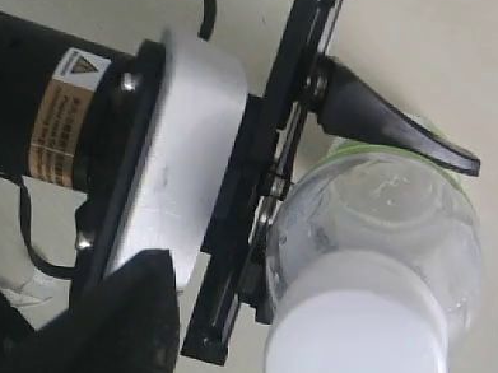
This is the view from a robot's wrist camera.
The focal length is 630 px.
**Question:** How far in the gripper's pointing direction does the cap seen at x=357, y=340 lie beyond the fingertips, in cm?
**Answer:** 0.8 cm

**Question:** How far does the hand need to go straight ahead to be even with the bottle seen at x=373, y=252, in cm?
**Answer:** 3.0 cm

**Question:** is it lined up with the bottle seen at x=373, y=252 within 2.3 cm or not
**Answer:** yes

